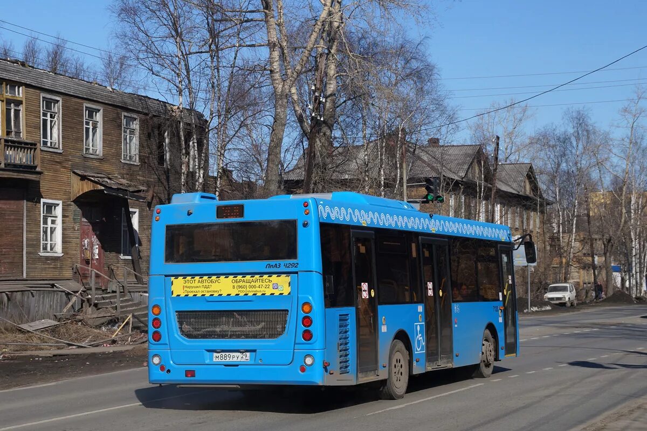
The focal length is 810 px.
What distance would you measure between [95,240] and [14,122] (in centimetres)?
556

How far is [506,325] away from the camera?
54.1 feet

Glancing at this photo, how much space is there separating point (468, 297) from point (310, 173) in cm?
1286

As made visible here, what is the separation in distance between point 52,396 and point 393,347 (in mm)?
5518

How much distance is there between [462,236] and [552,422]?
5219 mm

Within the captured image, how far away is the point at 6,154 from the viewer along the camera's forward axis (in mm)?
25797

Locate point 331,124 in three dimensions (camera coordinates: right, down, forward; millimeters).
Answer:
(301, -3524, 31359)

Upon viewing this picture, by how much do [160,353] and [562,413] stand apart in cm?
534

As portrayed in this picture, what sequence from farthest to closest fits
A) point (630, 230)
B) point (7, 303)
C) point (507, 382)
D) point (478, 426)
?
point (630, 230) > point (7, 303) > point (507, 382) > point (478, 426)

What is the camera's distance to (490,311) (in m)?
15.7

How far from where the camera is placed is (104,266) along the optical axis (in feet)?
100

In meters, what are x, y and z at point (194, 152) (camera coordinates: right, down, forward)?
(-5.28, -2.59, 33.28)

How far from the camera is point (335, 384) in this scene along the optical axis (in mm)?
10203

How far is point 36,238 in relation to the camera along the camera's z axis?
27.5 m

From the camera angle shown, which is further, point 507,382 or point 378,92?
point 378,92

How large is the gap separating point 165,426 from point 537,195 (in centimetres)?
6729

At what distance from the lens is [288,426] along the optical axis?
950 cm

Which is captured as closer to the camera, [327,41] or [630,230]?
[327,41]

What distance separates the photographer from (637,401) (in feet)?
38.1

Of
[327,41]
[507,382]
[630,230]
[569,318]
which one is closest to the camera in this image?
[507,382]

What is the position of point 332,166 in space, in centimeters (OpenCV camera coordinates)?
(39, -204, 3369)

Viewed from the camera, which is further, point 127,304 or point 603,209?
point 603,209

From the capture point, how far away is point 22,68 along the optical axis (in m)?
26.8
